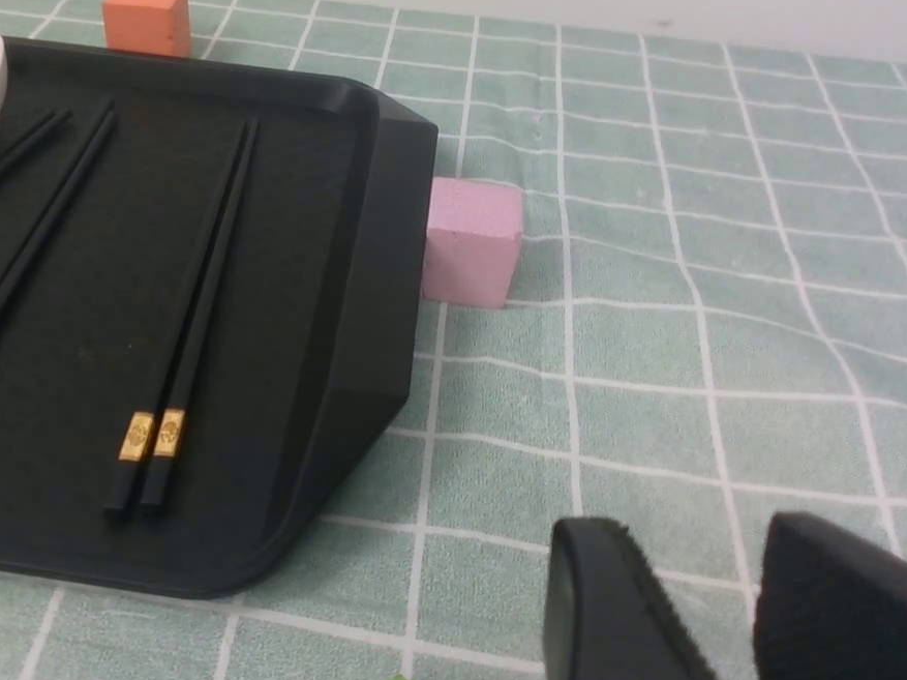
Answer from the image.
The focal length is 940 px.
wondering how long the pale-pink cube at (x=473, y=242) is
5.0 centimetres
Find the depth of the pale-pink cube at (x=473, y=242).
35.3 centimetres
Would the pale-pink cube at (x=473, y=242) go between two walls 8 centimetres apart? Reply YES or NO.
YES
